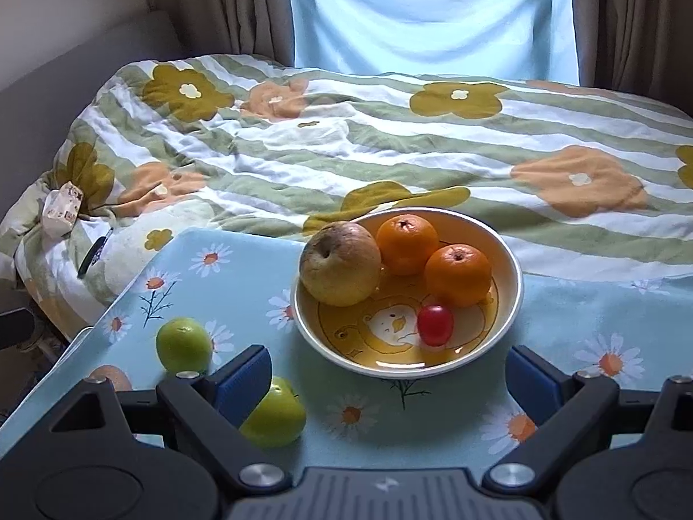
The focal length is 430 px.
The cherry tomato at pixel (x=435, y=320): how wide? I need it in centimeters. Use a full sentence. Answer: The breadth of the cherry tomato at pixel (x=435, y=320) is about 3.0 centimeters.
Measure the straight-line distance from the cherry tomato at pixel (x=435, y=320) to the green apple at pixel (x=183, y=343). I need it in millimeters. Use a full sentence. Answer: The estimated distance from the green apple at pixel (x=183, y=343) to the cherry tomato at pixel (x=435, y=320) is 212 millimeters.
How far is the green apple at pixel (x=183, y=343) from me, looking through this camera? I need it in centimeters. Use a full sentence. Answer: Measured from the camera, the green apple at pixel (x=183, y=343) is 32.9 centimeters away.
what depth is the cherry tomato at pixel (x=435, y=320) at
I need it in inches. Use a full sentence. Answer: The cherry tomato at pixel (x=435, y=320) has a depth from the camera of 13.2 inches.
